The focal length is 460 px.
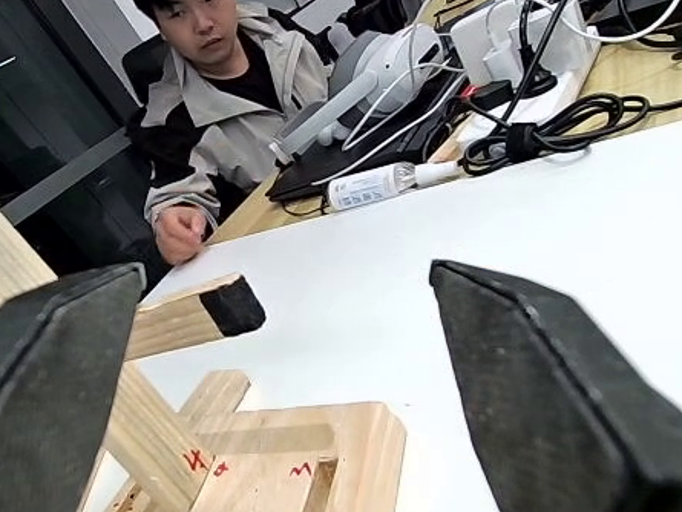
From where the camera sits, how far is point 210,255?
65.6 centimetres

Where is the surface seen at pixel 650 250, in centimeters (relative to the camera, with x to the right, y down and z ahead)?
(16.9, -0.3, 28.1)

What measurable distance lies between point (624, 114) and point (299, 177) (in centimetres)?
39.8

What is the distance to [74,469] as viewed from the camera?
0.068 meters

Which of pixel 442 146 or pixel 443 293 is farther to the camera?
pixel 442 146

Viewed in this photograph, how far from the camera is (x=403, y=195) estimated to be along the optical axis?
488 millimetres

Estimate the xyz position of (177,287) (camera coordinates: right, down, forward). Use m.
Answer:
(-0.227, 0.044, 0.621)

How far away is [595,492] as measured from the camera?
5.8 centimetres

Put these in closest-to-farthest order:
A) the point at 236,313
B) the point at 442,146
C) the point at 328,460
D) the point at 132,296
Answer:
the point at 132,296 < the point at 236,313 < the point at 328,460 < the point at 442,146

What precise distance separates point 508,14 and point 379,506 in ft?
1.603

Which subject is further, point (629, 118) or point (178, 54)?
point (178, 54)

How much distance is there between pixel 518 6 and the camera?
48.2 centimetres

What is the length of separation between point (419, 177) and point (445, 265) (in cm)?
39.5

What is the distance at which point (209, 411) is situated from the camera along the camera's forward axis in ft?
1.045

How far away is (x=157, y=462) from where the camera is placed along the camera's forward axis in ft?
0.822

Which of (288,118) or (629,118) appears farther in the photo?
(288,118)

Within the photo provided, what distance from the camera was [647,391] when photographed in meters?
0.062

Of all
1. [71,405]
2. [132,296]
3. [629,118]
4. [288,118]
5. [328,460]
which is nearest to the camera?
[71,405]

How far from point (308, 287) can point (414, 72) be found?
0.331 metres

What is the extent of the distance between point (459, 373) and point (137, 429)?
0.217 meters

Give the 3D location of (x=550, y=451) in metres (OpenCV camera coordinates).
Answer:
(0.027, 0.026, 0.066)

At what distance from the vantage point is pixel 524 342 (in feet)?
0.231

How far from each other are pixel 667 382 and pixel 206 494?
0.232 metres
